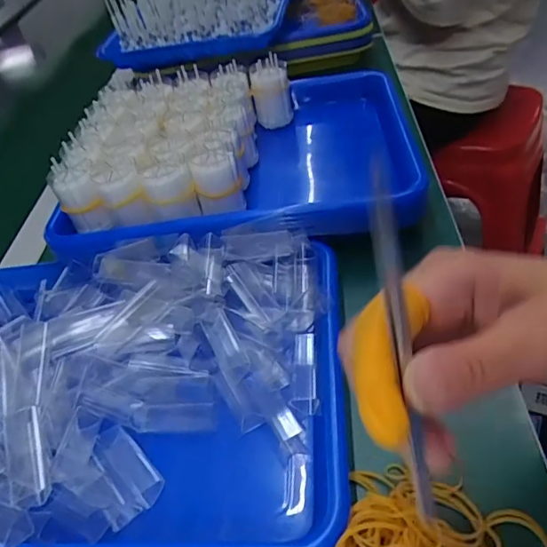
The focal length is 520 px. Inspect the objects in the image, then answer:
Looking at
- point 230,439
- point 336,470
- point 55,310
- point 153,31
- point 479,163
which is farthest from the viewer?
point 479,163

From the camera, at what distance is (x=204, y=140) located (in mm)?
453

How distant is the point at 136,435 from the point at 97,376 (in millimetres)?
54

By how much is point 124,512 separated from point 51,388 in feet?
0.332

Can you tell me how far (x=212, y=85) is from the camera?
0.554 m

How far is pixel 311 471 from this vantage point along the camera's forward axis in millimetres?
302

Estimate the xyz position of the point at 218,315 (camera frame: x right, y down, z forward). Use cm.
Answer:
(-3.8, 3.0, 36.5)

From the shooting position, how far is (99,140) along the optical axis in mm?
490

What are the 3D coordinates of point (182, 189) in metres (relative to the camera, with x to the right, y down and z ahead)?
(-0.077, -0.071, 0.442)

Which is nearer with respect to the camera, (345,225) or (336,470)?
(336,470)

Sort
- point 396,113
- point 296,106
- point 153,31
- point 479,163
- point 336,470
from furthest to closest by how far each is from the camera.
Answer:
1. point 479,163
2. point 153,31
3. point 296,106
4. point 396,113
5. point 336,470

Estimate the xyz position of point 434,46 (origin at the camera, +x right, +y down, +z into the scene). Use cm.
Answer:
(31.8, -44.8, 102.6)

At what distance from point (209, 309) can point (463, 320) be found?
0.205 m

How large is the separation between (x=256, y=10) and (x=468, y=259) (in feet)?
2.259

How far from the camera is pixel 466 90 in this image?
3.390 feet

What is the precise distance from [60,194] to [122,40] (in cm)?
39.4

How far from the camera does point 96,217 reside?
468mm

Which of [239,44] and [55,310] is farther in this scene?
[239,44]

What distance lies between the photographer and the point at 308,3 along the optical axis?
3.230ft

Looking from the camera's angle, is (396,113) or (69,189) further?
(396,113)

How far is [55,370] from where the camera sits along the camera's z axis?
355 millimetres

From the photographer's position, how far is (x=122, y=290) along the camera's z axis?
410 millimetres

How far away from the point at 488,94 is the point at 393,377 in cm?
100.5
